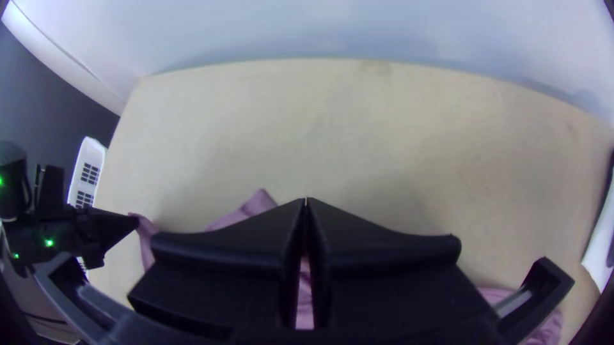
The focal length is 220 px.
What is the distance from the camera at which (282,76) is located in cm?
27.4

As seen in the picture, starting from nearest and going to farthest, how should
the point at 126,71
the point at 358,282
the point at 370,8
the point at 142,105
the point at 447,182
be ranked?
the point at 358,282 < the point at 447,182 < the point at 370,8 < the point at 142,105 < the point at 126,71

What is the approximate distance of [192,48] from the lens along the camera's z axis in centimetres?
33.1

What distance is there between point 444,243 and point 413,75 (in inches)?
8.88

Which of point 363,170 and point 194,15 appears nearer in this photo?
point 363,170

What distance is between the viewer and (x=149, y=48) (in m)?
0.334

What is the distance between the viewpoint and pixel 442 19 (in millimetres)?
187

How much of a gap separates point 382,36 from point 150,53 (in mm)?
449

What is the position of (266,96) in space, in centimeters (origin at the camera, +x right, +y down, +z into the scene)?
(-5.2, -6.3, 26.9)

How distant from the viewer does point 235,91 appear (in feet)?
0.957

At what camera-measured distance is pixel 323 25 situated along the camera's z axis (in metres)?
0.251

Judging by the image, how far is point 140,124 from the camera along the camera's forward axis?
1.181 ft

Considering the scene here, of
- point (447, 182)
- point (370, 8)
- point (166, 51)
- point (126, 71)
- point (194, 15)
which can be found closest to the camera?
point (447, 182)

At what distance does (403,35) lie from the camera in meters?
0.230

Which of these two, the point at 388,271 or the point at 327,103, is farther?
the point at 327,103

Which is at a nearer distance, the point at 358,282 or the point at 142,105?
the point at 358,282

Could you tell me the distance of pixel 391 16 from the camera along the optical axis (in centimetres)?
21.0

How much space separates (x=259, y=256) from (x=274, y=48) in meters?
0.321

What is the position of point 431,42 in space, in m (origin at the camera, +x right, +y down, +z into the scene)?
(0.157, -0.132, 0.224)

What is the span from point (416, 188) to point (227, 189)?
0.650ft

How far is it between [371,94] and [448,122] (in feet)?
0.287

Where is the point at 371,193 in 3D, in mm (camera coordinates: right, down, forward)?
(57, 43, 189)

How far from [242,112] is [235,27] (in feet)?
0.436
